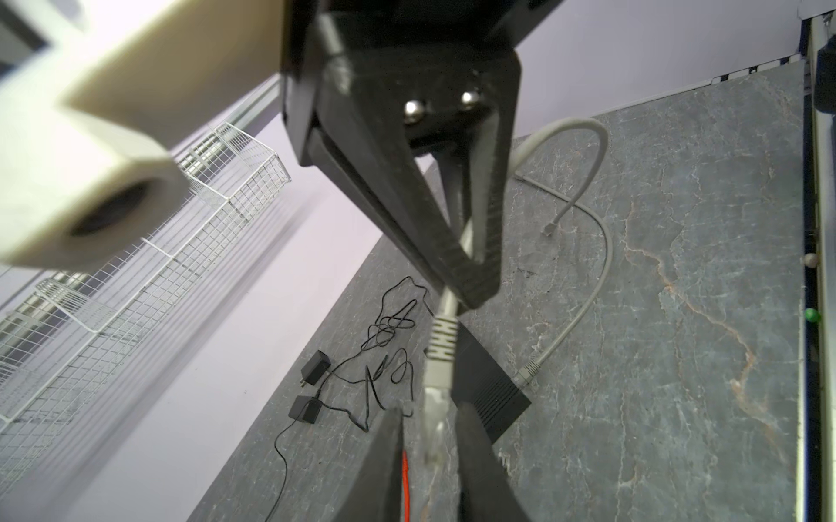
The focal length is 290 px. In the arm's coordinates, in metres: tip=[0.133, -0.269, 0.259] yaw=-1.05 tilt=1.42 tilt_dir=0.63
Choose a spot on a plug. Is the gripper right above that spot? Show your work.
Plug: at (438, 374)
Spot straight below the gripper: (420, 426)
Offset right in the picture ≈ 0.011 m
Offset up in the picture ≈ 0.010 m
Picture right, in the arm's axes = (cos(yaw), sin(yaw)) = (cos(-1.05), sin(-1.05)) = (0.498, -0.867)
Picture up, in the arm's axes = (-sin(yaw), cos(yaw)) = (0.867, 0.498)
Move = offset right × picture right + offset up × picture up = 0.011 × (0.498, -0.867) + 0.010 × (0.867, 0.498) = (0.014, -0.005) m
Target = tip + move = (0.133, -0.269) + (0.014, -0.005) = (0.147, -0.274) m
Distance to move = √(0.014² + (-0.005)²) = 0.015 m
Lined up (within 0.02 m)? 0.015 < 0.02, so yes
